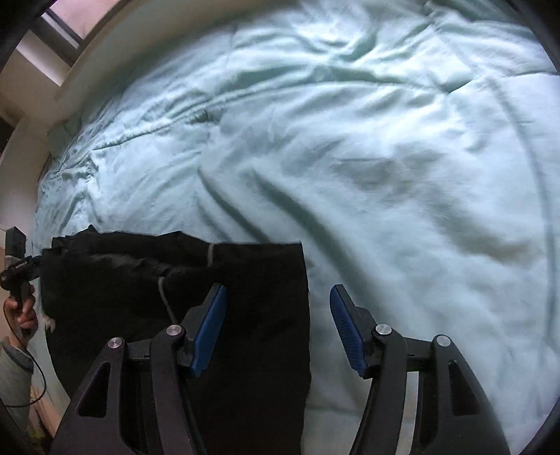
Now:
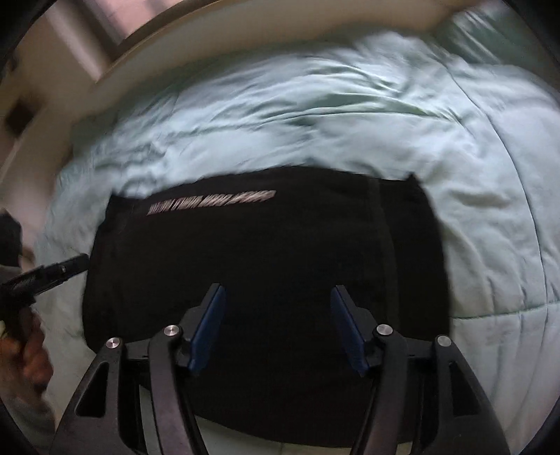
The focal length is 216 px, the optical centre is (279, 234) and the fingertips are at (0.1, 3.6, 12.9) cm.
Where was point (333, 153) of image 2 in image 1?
[222, 160]
